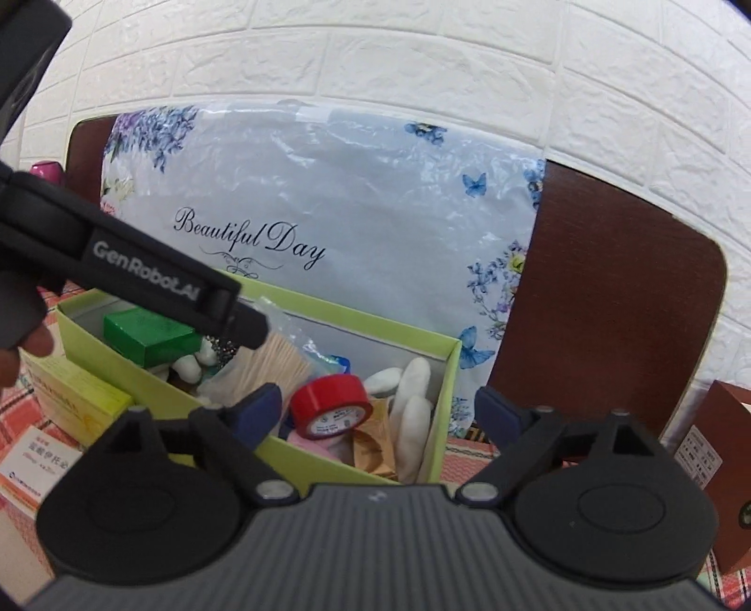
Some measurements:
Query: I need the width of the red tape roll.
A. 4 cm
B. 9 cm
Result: A.
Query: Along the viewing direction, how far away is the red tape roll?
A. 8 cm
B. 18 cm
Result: B.
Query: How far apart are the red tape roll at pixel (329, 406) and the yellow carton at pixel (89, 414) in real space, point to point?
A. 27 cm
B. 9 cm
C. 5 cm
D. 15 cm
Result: D.
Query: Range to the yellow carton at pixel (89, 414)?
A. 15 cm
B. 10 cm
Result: A.
